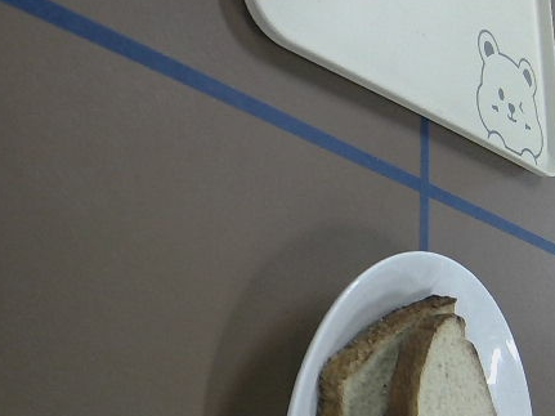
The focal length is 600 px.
Input: How far into the scene is point (505, 265), counting from the camera?
Options: 223.0 cm | 102.8 cm | 47.4 cm
Output: 47.4 cm
Input: Relative to the camera, is point (426, 59) nearer than point (263, 198)?
Options: Yes | No
Output: No
Input: I need to know: is point (531, 111) nearer the camera than point (435, 313) is?
Options: No | Yes
Output: No
Input: Report the depth value at point (420, 220).
Options: 21.7 cm | 140.6 cm | 40.4 cm | 75.4 cm
Output: 40.4 cm
Input: Judge whether point (189, 302) lies more than 51 cm away from the camera.
Options: No | Yes
Output: No
Input: How far apart are point (435, 313) and point (531, 111) in real space, point to point?
Options: 14.3 cm | 30.6 cm | 3.1 cm | 6.7 cm
Output: 30.6 cm
